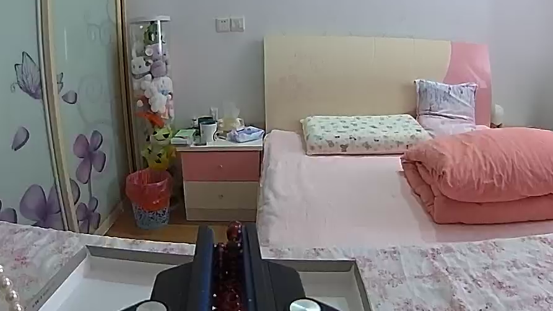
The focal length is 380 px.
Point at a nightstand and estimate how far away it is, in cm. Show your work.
Pixel: (219, 171)
Opposite edges: (218, 221), (219, 139)
Size in the image = √((219 - 218)² + (221 - 139)²) = 82 px
True size ≈ 47.9 cm
Depth = focal length · true size / size in the image = 380 · 47.9 / 82 = 222.0 cm
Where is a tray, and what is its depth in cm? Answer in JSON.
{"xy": [98, 280], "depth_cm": 42.4}
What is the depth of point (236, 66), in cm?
231.0
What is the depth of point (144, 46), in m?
2.16
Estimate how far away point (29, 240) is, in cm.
52.1
